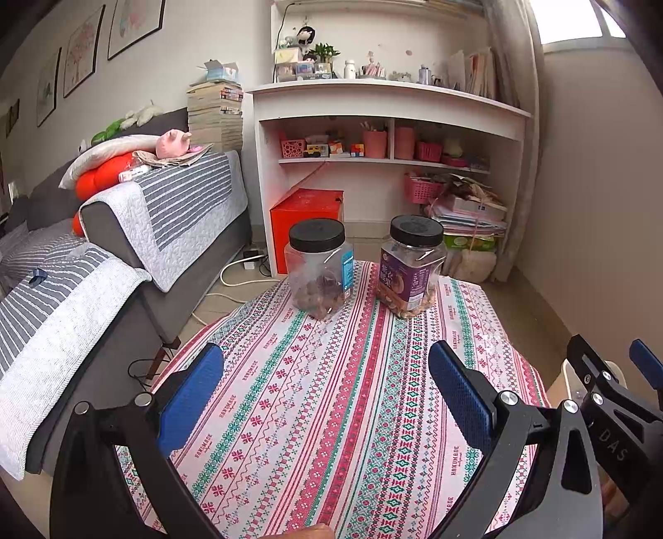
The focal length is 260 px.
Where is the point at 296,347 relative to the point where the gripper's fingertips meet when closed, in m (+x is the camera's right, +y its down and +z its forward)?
(-0.049, 0.086, 0.279)

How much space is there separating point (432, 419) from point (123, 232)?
719 millimetres

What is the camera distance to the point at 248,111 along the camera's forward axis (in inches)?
39.92

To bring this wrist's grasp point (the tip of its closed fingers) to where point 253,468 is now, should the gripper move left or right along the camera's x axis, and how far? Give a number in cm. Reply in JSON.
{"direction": "left", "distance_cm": 8.8}

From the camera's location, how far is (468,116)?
63.8 cm

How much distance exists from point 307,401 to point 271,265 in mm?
779

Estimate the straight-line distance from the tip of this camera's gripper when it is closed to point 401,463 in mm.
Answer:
238

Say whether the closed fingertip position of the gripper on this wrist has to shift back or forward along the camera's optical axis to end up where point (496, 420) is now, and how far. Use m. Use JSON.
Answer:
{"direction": "back", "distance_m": 0.073}

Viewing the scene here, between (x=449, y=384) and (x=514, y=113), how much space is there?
0.983m

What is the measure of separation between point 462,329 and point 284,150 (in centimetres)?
98.8

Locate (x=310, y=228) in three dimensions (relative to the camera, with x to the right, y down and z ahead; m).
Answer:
(-0.027, -0.077, 0.421)

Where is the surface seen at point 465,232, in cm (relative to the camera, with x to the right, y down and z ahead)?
(53.1, -15.9, 86.5)

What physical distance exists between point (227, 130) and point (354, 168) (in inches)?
24.66

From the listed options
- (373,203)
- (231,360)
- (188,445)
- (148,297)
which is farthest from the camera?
(373,203)

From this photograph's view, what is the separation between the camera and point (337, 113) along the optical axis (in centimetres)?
69.4

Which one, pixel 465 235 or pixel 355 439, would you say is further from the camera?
pixel 465 235

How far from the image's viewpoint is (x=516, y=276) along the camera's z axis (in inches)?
35.51

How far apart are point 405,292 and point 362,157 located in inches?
31.54

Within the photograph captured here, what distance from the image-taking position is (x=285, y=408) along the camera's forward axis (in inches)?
12.24

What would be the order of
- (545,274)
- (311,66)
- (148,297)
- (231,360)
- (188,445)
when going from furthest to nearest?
1. (311,66)
2. (545,274)
3. (148,297)
4. (231,360)
5. (188,445)

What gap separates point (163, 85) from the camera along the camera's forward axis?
86.5 centimetres

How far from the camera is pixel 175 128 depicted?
2.780ft

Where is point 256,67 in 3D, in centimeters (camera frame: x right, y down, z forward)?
(-33.3, -97.7, 88.0)

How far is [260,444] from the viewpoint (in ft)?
0.862

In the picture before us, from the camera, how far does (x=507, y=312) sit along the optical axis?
803 millimetres

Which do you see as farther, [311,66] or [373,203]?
[373,203]

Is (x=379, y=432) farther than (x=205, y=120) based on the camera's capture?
No
